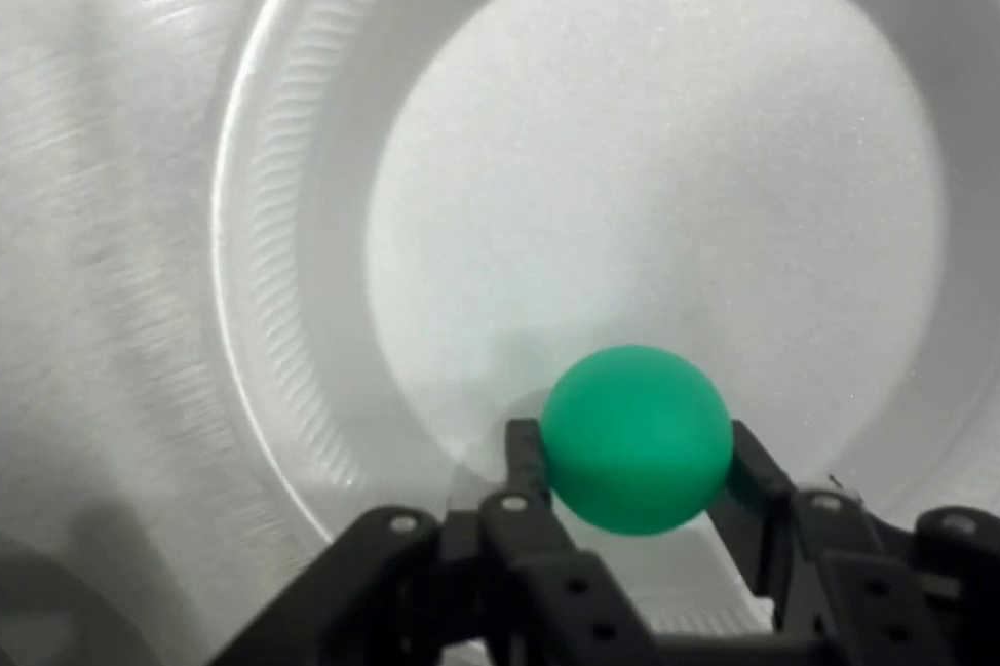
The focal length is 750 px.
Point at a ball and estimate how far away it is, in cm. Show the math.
Location: (636, 417)
Opposite edges: (623, 346), (653, 534)
Span in the image = √((653 − 623)² + (534 − 346)²) = 190 px
Real span ≈ 3.9 cm
Distance = focal length × real span / span in the image = 750 × 3.9 / 190 = 15.4 cm
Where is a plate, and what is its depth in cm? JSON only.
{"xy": [791, 188], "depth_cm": 19.5}
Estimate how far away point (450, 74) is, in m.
0.182
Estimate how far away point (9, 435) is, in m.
0.199
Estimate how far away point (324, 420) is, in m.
0.188
